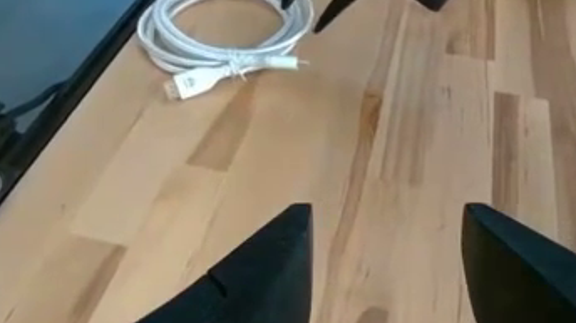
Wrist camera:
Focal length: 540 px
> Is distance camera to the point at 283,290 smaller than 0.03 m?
Nope
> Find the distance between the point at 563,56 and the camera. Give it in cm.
The depth is 46.1 cm.
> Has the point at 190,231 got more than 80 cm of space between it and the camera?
Nope
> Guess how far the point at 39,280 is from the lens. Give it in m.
Looks like 0.338 m.
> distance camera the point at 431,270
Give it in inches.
The camera is 13.0 in from the point at 431,270.
